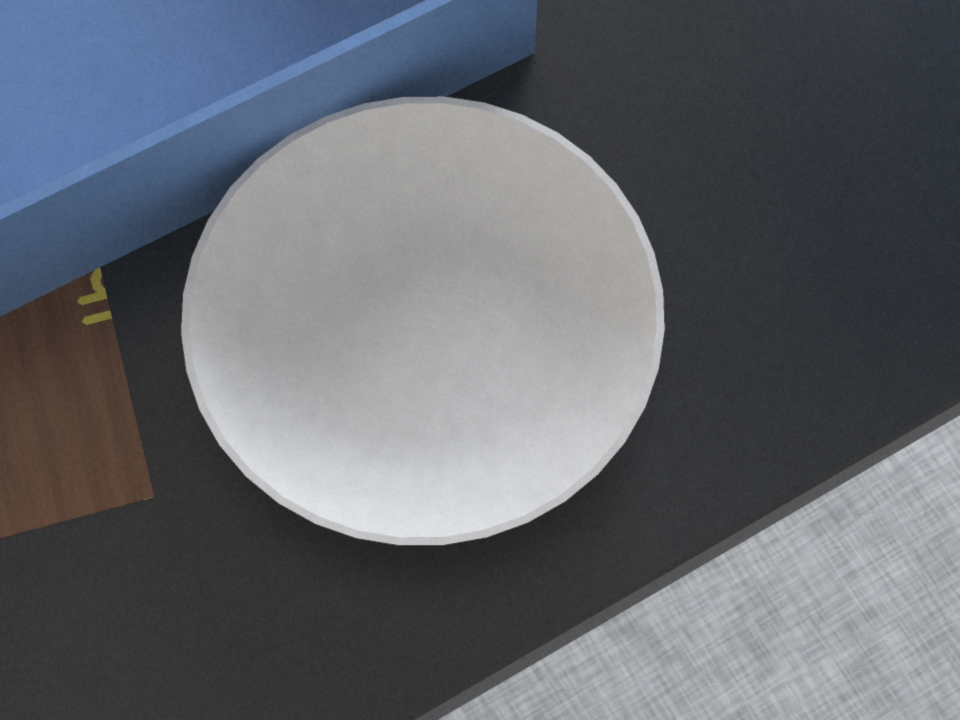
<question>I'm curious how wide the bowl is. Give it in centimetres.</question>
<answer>18.5</answer>
